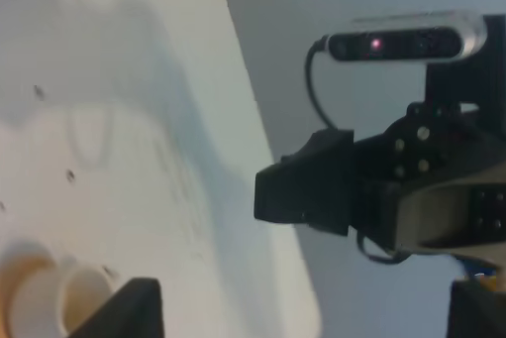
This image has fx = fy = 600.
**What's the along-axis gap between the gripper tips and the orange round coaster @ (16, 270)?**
21 centimetres

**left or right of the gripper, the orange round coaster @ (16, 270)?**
left

